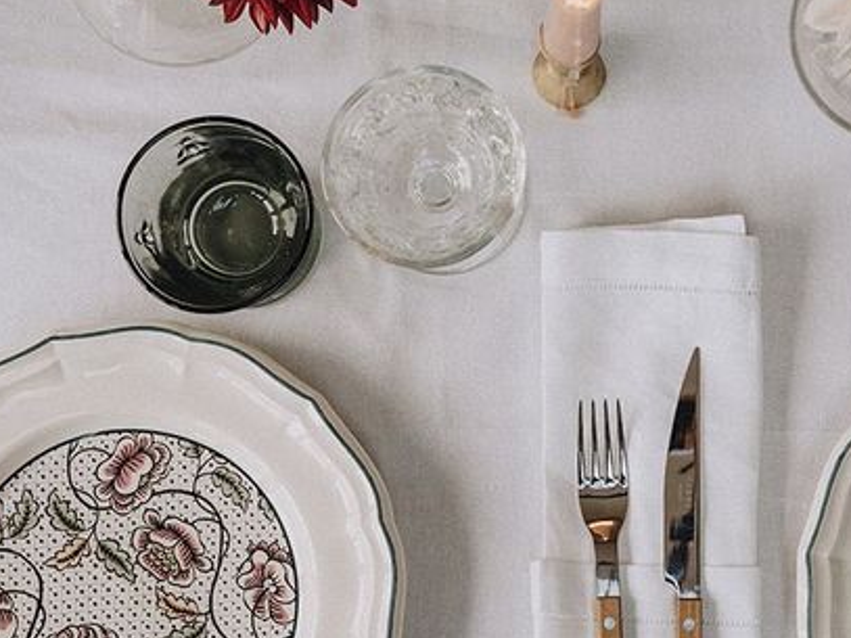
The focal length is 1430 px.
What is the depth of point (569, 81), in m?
0.930
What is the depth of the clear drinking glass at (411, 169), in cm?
93.8
